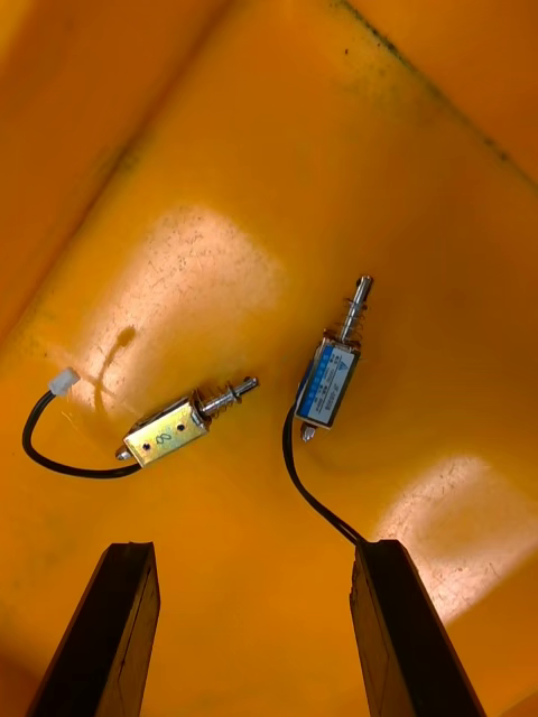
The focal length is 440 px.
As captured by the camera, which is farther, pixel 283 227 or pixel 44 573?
pixel 44 573

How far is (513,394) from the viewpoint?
0.157 m

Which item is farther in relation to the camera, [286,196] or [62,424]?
[62,424]

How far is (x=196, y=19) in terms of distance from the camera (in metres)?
0.127

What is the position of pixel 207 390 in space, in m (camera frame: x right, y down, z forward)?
(-0.019, 0.016, 0.166)

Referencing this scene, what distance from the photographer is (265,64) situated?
5.37 inches

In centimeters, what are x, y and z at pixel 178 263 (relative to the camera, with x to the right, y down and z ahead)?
(-2.8, -2.9, 15.5)

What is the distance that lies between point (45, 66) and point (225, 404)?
11.0cm

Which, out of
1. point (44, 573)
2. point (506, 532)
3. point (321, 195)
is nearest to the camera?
point (321, 195)

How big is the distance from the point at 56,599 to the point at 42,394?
0.101 meters

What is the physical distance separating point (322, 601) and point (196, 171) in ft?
0.587

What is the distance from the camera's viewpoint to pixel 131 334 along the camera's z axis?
0.163m

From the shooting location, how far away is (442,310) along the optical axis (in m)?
0.151

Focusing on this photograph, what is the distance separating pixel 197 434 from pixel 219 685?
0.452 feet

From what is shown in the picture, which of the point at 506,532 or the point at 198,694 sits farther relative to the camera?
the point at 198,694

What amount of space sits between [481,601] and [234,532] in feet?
0.350

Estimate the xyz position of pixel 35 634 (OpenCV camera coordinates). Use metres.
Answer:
(-0.106, 0.136, 0.206)

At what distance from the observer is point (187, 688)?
0.207 metres

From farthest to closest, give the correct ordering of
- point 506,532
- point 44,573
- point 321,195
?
point 44,573, point 506,532, point 321,195

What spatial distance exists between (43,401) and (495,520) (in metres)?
0.173

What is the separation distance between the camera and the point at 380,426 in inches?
6.47

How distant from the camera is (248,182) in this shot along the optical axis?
0.479 ft

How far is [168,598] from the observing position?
7.64 inches
